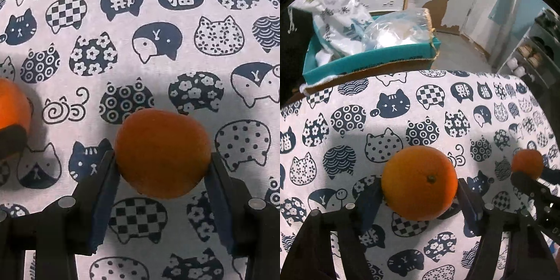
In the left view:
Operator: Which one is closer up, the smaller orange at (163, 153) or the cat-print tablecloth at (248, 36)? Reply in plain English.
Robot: Looking at the smaller orange at (163, 153) and the cat-print tablecloth at (248, 36), the camera sits closer to the smaller orange.
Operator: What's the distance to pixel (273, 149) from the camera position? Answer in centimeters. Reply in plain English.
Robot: The camera is separated from pixel (273, 149) by 14.9 centimeters.
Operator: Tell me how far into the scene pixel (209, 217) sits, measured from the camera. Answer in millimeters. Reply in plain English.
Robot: Pixel (209, 217) appears at a camera distance of 150 millimeters.
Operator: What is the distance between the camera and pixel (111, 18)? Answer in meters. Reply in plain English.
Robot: Relative to the camera, pixel (111, 18) sits at a depth of 0.176 meters.
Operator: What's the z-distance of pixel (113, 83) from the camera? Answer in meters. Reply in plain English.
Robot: The z-distance from the camera to pixel (113, 83) is 0.177 meters.
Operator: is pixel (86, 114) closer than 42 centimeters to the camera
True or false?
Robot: true
